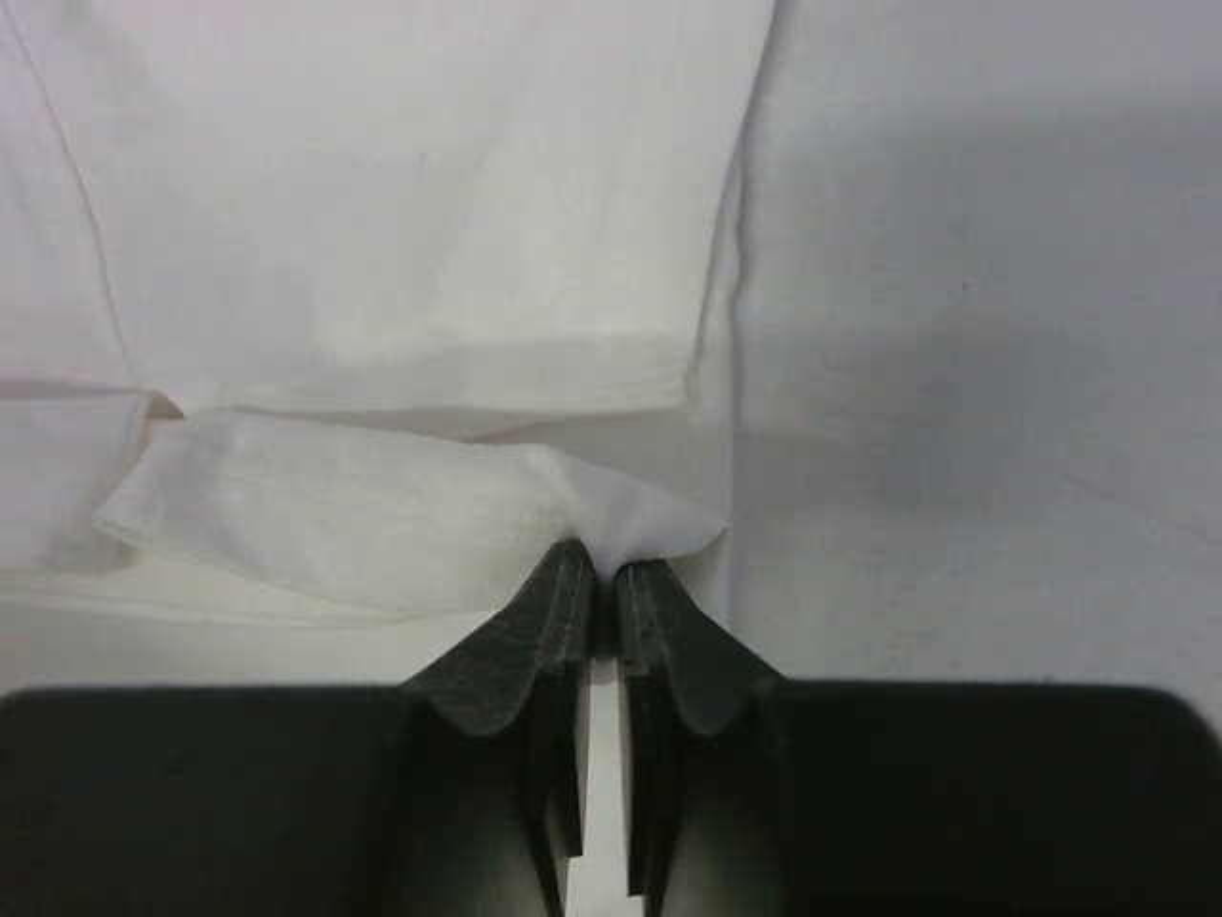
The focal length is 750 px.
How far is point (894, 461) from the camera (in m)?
0.180
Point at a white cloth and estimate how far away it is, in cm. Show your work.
Location: (65, 447)
Edges: (74, 400), (74, 570)
Size in pixels = 570 - 400 = 170 px
Physical size ≈ 5.0 cm
Distance = focal length * physical size / size in pixels = 750 * 5.0 / 170 = 22.1 cm
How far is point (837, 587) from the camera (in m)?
0.192
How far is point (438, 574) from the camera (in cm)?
17.2
